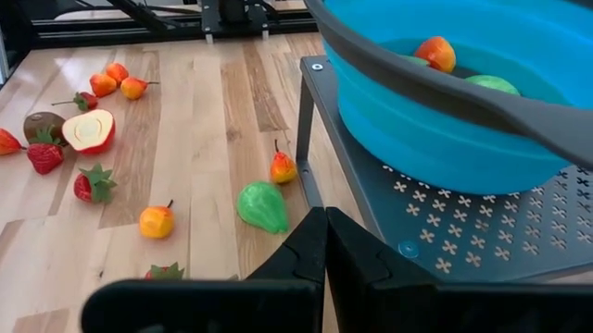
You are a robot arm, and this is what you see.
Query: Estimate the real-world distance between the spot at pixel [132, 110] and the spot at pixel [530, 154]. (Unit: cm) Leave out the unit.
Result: 45.6
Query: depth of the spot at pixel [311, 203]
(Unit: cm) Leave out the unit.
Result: 32.8
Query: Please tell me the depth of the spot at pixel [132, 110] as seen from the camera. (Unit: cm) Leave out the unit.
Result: 42.6
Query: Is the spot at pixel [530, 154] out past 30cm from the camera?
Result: no
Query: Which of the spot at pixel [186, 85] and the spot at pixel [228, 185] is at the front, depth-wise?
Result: spot at pixel [228, 185]
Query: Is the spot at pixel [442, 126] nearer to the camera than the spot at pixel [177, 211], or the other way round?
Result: spot at pixel [442, 126]
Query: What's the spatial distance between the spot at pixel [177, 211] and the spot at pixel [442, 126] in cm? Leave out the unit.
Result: 27.8
